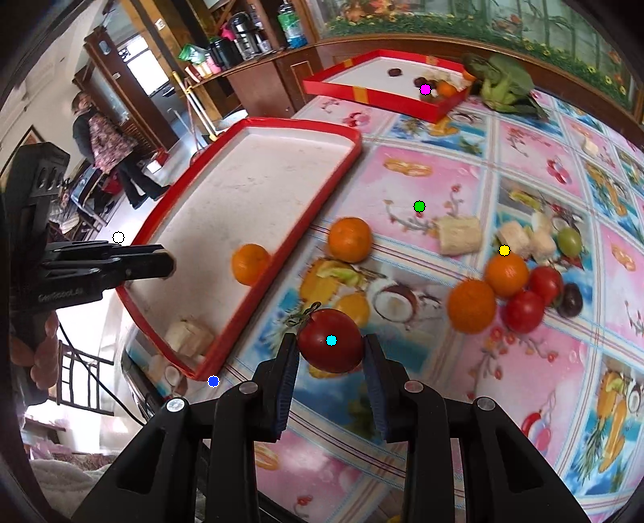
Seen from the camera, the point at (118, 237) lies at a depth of 192.3 cm.
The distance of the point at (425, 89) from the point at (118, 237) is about 290.4 cm.
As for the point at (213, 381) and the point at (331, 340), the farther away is the point at (213, 381).
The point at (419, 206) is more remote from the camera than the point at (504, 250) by 4.1 cm.
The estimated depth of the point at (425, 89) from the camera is 30.8 cm.
